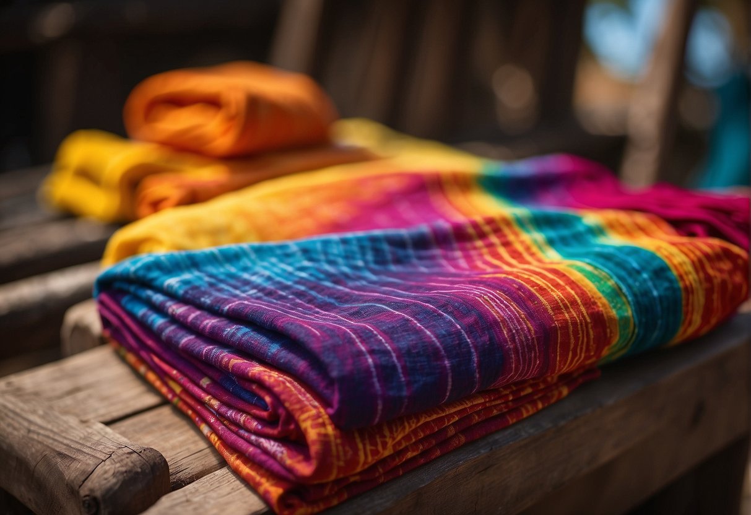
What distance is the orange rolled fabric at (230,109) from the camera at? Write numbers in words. Ninety centimetres.
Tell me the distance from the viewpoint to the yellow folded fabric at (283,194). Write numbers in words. Eighty-four centimetres.
